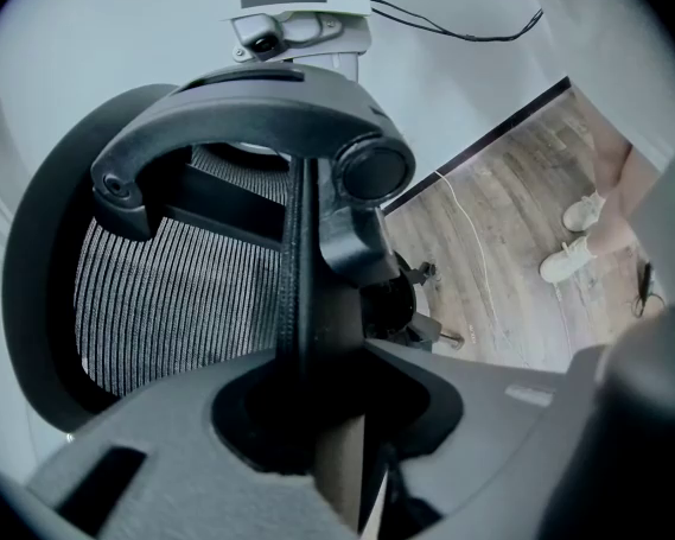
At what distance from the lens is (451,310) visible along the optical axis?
2.666 feet

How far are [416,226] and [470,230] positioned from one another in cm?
31.9

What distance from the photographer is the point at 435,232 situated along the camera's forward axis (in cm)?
92.7

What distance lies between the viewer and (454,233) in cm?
84.1

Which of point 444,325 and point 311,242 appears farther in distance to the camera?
point 444,325

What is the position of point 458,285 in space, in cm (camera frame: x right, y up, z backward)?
(59.6, -8.2, -80.3)

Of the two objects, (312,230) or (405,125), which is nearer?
(312,230)

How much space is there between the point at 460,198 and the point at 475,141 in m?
0.322

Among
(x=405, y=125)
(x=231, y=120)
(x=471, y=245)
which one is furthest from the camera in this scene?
(x=471, y=245)

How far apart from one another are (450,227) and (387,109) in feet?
2.137

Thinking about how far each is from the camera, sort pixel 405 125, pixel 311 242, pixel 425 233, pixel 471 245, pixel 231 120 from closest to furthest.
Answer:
pixel 231 120, pixel 311 242, pixel 405 125, pixel 471 245, pixel 425 233

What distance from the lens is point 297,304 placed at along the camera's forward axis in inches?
2.93

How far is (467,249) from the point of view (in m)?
0.782

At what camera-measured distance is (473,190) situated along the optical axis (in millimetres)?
762

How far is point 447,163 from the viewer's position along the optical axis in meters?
0.816

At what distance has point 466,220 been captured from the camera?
0.794m

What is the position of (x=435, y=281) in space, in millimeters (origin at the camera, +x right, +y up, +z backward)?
(524, -68, -900)

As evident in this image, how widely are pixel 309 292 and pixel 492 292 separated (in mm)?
924

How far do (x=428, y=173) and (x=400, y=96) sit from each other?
48.0 centimetres

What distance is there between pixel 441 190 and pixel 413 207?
0.205m

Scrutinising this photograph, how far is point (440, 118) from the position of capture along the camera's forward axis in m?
0.592

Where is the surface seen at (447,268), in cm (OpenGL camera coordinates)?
(57.0, 0.0, -85.6)

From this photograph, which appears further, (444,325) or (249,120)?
(444,325)
